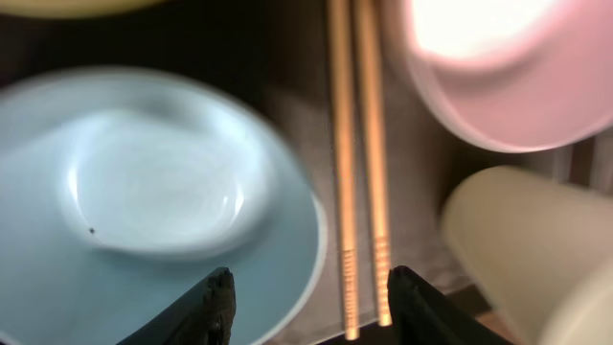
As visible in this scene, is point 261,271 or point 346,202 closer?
point 261,271

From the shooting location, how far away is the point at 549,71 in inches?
5.36

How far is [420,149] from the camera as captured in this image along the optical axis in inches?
6.41

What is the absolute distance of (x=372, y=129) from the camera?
0.15 metres

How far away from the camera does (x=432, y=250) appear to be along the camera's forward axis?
7.54 inches

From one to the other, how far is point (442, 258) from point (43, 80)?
221 millimetres

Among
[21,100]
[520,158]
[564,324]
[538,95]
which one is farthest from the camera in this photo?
[520,158]

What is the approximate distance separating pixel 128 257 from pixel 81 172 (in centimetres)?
4.6

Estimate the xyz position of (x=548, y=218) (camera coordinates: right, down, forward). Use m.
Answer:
(0.097, 0.018, 0.124)

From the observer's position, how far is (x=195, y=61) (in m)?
0.13

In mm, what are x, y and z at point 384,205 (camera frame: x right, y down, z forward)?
(41, 18, 171)

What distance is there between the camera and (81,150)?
12.7 centimetres

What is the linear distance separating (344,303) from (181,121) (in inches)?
5.63

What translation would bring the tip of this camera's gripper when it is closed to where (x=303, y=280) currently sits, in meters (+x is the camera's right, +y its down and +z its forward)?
(-0.001, 0.008, 0.027)

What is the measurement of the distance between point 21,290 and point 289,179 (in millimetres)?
111

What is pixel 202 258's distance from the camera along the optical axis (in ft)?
0.53

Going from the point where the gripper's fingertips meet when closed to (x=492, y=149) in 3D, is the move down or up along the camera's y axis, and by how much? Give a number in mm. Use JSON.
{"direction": "up", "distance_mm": 43}

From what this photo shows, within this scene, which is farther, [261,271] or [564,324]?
[261,271]

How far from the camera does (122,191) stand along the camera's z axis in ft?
0.46

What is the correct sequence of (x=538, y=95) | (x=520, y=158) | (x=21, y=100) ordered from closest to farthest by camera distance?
(x=21, y=100)
(x=538, y=95)
(x=520, y=158)

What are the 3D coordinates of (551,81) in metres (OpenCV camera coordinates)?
(0.105, -0.039, 0.133)

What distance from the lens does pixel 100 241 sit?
0.471 feet

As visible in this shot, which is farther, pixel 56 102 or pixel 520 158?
pixel 520 158

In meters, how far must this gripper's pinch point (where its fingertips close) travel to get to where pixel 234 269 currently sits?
0.07

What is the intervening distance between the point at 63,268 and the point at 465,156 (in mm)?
198

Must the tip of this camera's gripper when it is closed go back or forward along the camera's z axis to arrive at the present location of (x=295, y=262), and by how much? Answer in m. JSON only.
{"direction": "forward", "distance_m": 0.035}

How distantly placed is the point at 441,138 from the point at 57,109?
164 mm
